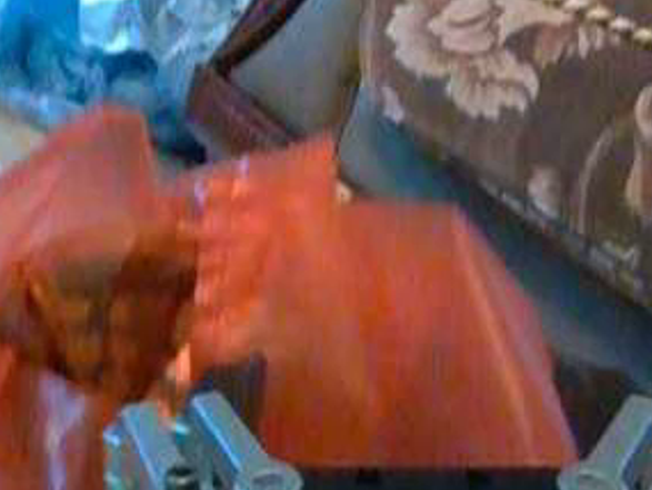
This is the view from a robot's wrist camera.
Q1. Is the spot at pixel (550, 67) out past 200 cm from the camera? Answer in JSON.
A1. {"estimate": false}

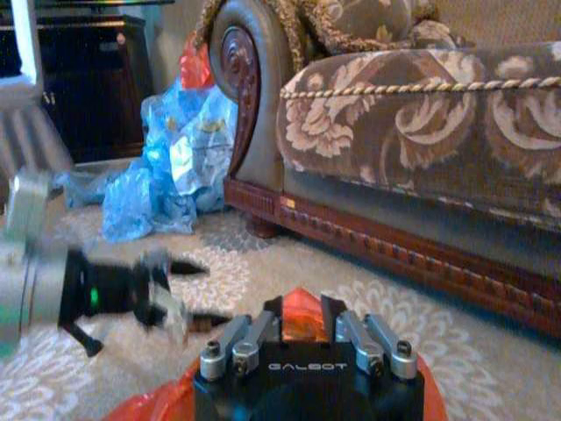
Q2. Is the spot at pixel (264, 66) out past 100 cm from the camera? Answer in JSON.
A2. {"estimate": false}

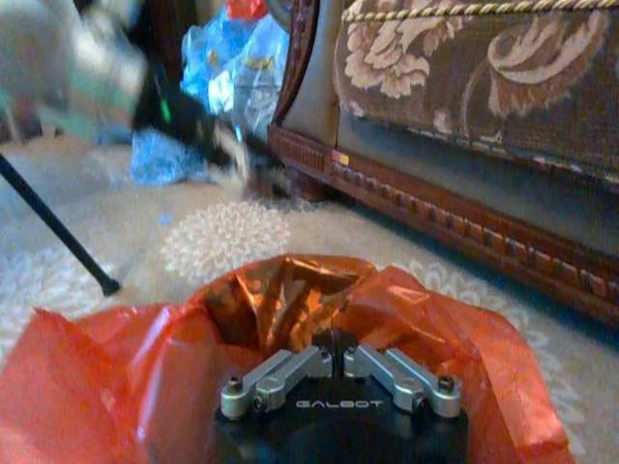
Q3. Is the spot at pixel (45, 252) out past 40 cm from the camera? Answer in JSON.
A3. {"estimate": true}

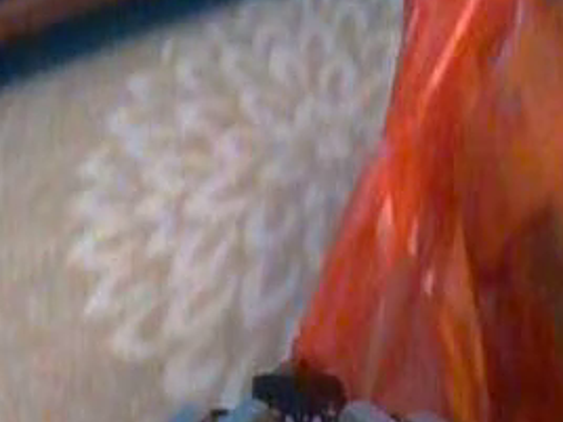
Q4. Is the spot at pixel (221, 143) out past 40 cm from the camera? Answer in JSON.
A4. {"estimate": true}

